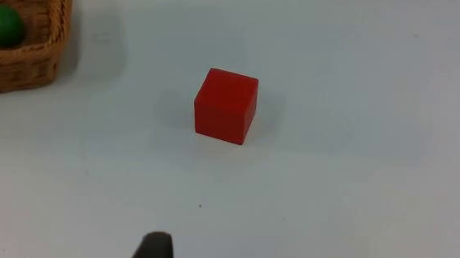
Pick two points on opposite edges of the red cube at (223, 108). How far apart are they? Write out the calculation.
Real size ≈ 6.7 cm
Edges: (216, 139), (233, 73)
Apparent size = √((233 − 216)² + (139 − 73)²) = 68 px
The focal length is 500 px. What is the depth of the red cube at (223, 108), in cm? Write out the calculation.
Distance = focal length × real size / apparent size = 500 × 6.7 / 68 = 49.3 cm
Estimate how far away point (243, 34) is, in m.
0.599
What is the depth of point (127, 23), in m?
0.616
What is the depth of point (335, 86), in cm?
53.9
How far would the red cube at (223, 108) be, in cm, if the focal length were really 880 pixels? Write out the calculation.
Distance = focal length × real size / apparent size = 880 × 6.7 / 68 = 86.7 cm
